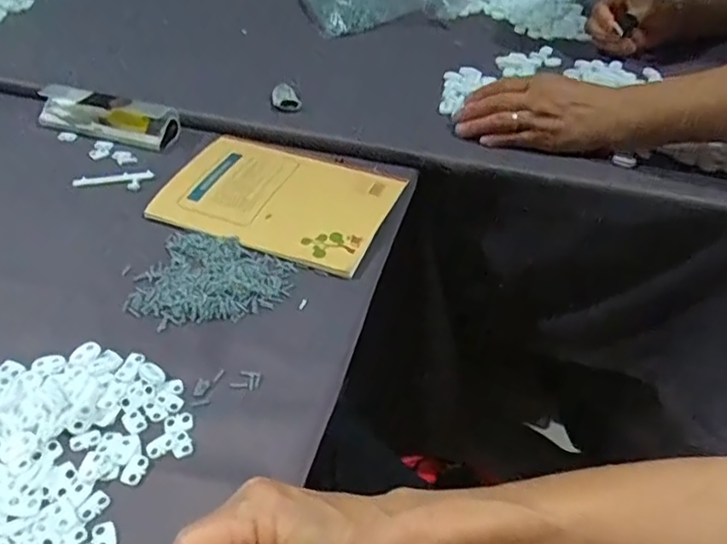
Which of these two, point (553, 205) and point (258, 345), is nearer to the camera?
point (258, 345)

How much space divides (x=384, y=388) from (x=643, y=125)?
0.53 metres

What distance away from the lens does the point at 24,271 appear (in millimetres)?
521

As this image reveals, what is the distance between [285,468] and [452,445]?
638 mm

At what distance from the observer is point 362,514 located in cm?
31.4

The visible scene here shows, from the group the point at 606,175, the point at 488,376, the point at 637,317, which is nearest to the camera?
the point at 606,175

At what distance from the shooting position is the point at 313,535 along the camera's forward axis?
298mm

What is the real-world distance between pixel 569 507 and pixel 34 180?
1.849 ft

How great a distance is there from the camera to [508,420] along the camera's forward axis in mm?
921

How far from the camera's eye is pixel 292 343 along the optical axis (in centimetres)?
46.8

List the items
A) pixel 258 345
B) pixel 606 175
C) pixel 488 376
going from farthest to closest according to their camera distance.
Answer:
pixel 488 376 → pixel 606 175 → pixel 258 345

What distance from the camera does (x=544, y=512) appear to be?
0.33 m

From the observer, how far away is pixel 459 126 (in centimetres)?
67.0

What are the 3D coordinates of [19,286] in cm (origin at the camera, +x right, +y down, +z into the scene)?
(-27.9, 1.2, 50.8)

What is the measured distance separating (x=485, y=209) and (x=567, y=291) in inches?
5.86

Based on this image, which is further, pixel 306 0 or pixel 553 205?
pixel 306 0

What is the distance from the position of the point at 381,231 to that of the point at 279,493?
1.023 ft

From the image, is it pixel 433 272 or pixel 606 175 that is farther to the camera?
pixel 433 272

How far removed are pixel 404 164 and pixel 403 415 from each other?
46.6 cm

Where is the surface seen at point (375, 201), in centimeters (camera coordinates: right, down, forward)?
(1.2, -6.6, 59.0)

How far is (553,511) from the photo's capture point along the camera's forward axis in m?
0.33

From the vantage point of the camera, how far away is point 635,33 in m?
0.84

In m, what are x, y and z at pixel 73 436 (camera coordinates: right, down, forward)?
(-0.187, 0.106, 0.403)
